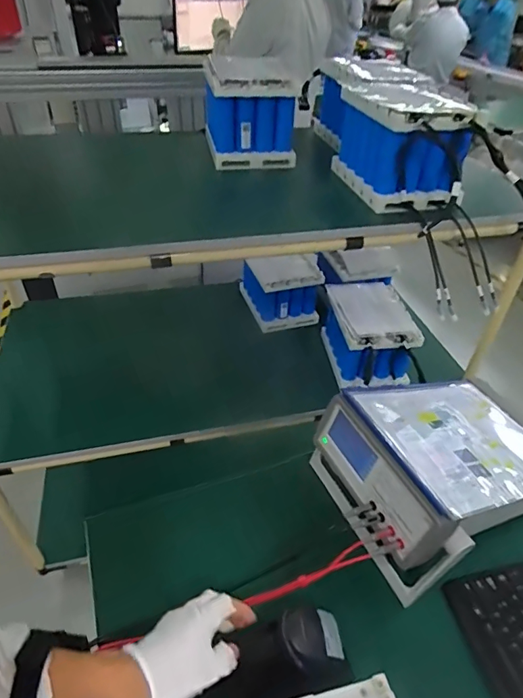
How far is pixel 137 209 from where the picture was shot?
1261 millimetres

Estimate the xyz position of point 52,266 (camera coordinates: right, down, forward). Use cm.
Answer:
(-31.6, -12.5, 68.6)

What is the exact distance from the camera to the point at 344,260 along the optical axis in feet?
4.03

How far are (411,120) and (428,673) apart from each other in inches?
31.19

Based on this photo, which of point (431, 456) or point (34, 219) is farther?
point (34, 219)

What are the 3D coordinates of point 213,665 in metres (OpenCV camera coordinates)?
(-0.046, 0.303, 0.435)

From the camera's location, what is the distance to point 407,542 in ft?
1.89

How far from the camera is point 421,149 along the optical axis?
0.75 m

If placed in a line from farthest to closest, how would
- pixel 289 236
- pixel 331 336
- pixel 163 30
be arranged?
pixel 163 30 → pixel 331 336 → pixel 289 236

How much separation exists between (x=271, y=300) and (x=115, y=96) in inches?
28.03

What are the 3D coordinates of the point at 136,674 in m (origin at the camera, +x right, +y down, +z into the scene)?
(-0.111, 0.288, 0.402)

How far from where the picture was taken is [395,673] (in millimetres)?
601

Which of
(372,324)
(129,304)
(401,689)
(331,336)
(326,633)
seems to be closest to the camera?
(326,633)

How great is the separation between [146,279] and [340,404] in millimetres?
1047

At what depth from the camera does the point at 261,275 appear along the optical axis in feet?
3.76

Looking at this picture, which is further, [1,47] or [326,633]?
[1,47]

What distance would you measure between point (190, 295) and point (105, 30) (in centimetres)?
88.1

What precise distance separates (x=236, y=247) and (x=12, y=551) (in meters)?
1.30

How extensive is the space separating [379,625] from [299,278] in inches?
31.83

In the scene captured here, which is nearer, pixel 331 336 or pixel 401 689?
pixel 401 689

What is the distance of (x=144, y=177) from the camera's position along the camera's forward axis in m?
1.21

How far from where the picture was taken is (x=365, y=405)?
637mm

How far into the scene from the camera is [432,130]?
0.72 metres
